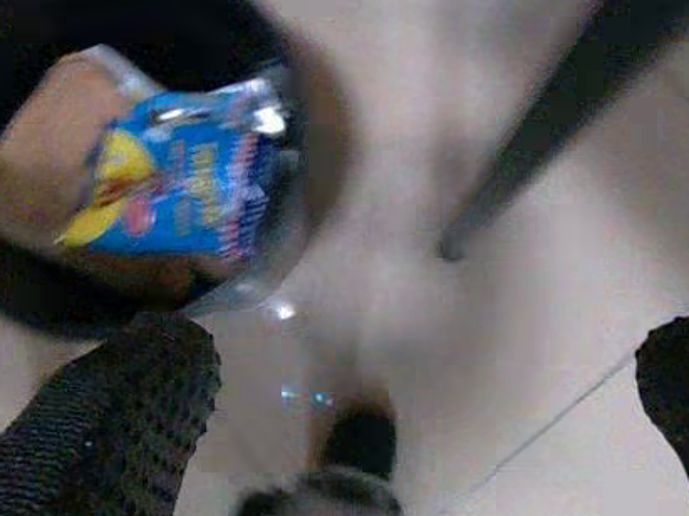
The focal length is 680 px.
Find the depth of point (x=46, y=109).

54.1 cm

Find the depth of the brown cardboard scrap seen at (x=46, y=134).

54.2 cm

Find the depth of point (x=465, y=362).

61.5 cm

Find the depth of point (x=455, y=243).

59.5 cm

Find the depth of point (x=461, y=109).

63.1 cm

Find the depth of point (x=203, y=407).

10.1 cm

